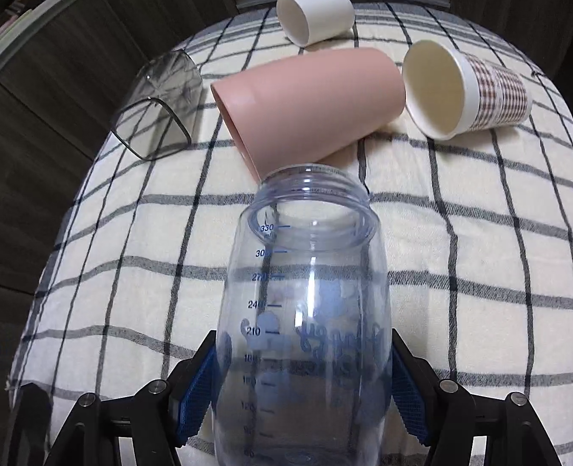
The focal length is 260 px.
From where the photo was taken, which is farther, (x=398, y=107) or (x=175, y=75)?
(x=175, y=75)

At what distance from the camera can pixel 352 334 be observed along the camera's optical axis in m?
0.077

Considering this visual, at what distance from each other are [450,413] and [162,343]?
0.159 metres

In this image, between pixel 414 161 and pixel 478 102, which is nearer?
pixel 478 102

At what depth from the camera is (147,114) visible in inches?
6.48

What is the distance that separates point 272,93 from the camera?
11.4cm

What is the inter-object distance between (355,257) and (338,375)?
40mm

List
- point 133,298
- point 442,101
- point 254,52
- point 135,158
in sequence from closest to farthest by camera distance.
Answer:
1. point 442,101
2. point 133,298
3. point 135,158
4. point 254,52

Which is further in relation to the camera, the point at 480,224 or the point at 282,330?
the point at 480,224

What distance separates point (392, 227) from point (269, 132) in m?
0.084

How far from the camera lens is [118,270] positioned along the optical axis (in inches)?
6.84

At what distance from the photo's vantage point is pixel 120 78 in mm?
608

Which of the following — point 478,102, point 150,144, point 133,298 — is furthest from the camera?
point 150,144

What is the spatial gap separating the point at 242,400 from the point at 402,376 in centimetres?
5.8

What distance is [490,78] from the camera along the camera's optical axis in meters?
0.104

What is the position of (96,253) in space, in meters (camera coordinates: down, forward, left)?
(0.012, 0.189, 0.170)

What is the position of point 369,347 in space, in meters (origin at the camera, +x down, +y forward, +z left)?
(0.038, 0.077, -0.027)

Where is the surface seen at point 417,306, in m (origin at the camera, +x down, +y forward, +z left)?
(0.037, 0.121, -0.069)

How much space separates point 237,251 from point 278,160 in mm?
54

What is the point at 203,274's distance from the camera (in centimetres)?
15.5

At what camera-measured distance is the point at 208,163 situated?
191 mm

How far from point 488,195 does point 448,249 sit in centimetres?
5.5

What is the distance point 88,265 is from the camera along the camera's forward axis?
186mm
